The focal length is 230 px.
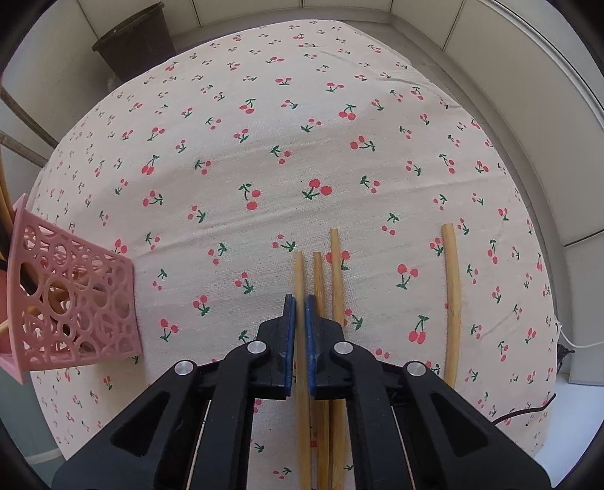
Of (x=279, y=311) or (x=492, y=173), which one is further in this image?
(x=492, y=173)

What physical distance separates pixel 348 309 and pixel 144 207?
15.4cm

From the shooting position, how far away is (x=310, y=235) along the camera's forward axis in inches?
5.30

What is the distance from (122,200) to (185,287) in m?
0.09

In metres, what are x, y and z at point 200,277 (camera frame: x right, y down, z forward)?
(-0.061, 0.019, 0.130)

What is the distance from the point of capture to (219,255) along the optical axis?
0.13 metres

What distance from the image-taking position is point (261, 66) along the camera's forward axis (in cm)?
16.8

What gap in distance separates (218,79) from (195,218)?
0.461ft

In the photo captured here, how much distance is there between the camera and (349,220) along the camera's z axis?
13.6 cm

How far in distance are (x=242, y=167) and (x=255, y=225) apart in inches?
1.61

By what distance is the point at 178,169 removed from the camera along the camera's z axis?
0.14 metres

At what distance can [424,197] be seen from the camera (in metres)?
0.14

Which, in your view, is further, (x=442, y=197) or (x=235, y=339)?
(x=442, y=197)

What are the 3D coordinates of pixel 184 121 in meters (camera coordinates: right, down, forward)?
(-0.096, -0.101, 0.151)

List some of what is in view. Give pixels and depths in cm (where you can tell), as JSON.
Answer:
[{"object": "basket", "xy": [75, 301]}, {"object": "tablecloth", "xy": [264, 150], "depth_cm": 14.3}]

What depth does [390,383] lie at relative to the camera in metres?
0.06

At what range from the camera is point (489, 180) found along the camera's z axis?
0.15 m
